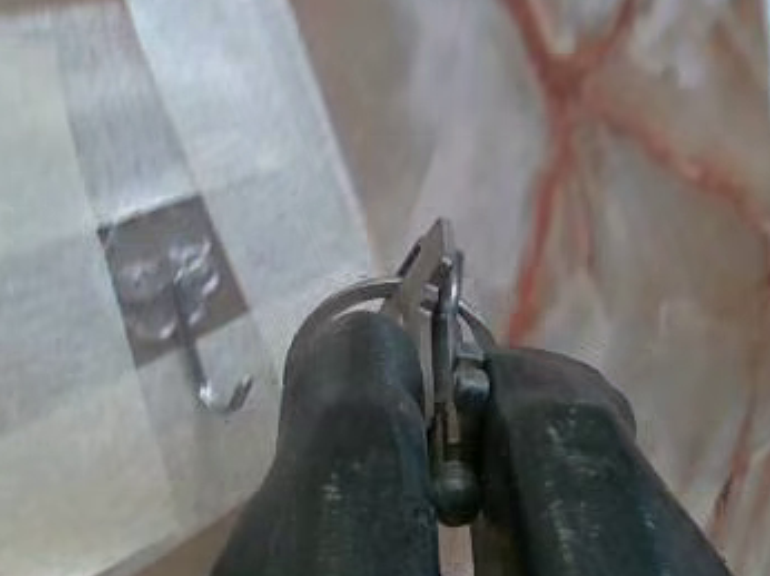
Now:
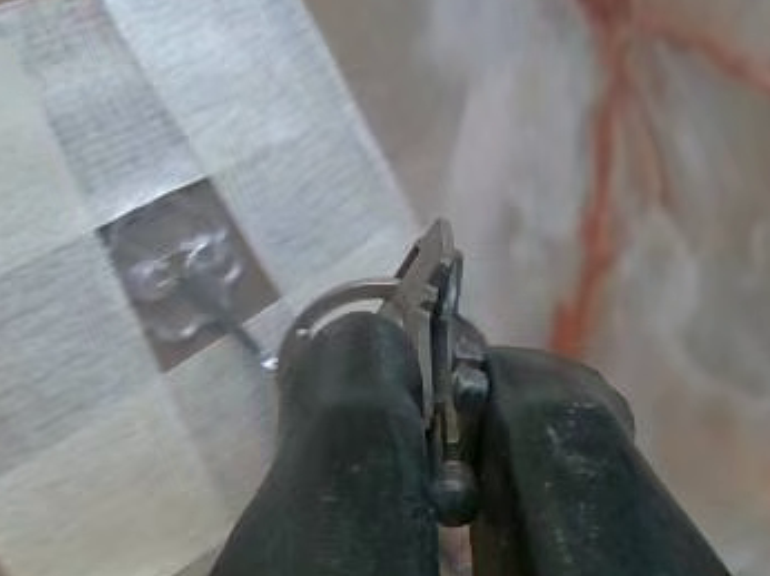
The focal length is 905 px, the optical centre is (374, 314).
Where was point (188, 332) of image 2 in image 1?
[164, 333]
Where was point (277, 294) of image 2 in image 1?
[246, 308]
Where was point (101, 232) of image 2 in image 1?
[99, 231]
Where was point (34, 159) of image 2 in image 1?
[49, 155]
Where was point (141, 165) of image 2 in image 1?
[143, 174]
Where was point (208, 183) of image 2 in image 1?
[199, 200]
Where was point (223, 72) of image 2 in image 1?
[227, 99]
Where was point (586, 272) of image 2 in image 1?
[515, 323]
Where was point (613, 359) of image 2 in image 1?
hidden
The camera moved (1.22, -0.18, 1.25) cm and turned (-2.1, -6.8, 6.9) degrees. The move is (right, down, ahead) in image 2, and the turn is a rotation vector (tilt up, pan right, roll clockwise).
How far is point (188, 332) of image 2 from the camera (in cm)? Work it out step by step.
Match in image 1: (164, 333)
Lens distortion: small
Corrected for the turn = (164, 333) rotated by (2.1, 6.8, -6.9) degrees = (276, 318)
Parallax in x = 276 − 188 = 88 px
Pixels from centre = 276 − 374 = -98 px
Depth = (focal length × move right − pixels from centre × move ahead) / parallax = (905 × 1.22 − (-98) × 1.25) / 88 = (1104.1 − (-122.5)) / 88 = 1226.6 / 88 = 13.9 cm
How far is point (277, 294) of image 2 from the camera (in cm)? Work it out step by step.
Match in image 1: (246, 308)
Lens distortion: small
Corrected for the turn = (246, 308) rotated by (2.1, 6.8, -6.9) degrees = (352, 284)
Parallax in x = 352 − 277 = 75 px
Pixels from centre = 352 − 374 = -22 px
Depth = (focal length × move right − pixels from centre × move ahead) / parallax = (905 × 1.22 − (-22) × 1.25) / 75 = (1104.1 − (-27.5)) / 75 = 1131.6 / 75 = 15.1 cm
